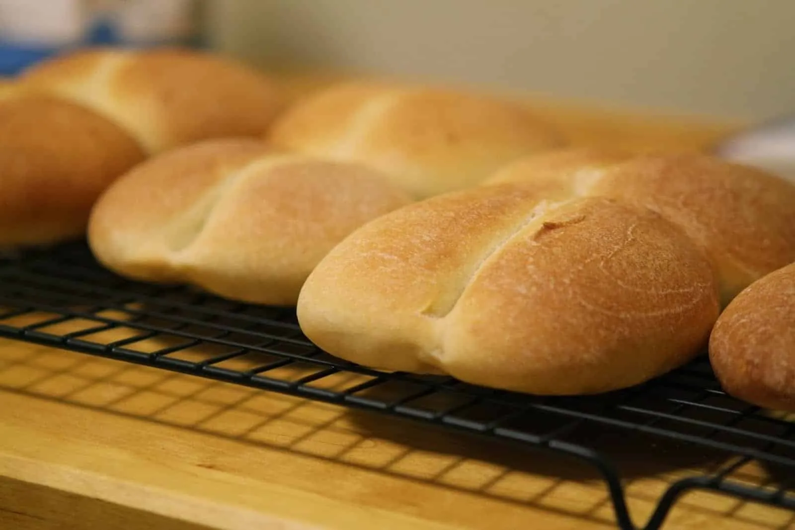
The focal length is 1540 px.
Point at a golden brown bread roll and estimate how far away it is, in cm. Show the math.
Position in the image: (514, 293)
Opposite edges: (304, 290), (717, 299)
Span in the image = sqrt((717 - 304)^2 + (299 - 290)^2) = 413 px
Actual span ≈ 10.5 cm
Depth = focal length * actual span / span in the image = 1540 * 10.5 / 413 = 39.2 cm
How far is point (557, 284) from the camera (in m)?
0.384
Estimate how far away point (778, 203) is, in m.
0.445
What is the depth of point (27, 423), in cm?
40.6
